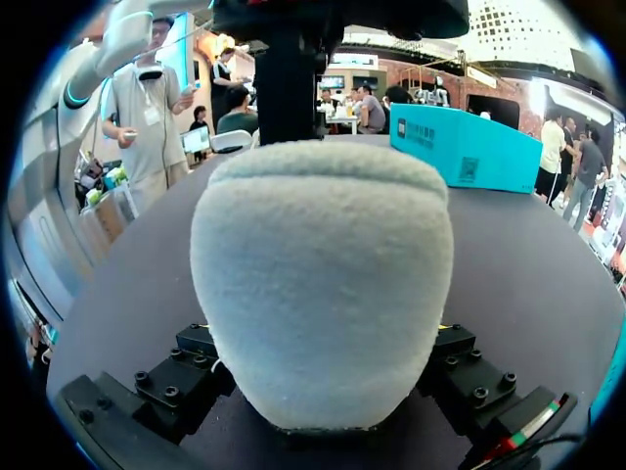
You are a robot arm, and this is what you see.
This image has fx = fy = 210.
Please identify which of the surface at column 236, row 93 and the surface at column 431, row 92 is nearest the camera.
The surface at column 236, row 93 is the nearer one.
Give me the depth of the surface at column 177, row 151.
81.9 centimeters from the camera.
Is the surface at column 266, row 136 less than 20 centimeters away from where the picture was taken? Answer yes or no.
Yes
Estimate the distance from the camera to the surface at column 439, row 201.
4.4 centimeters from the camera.
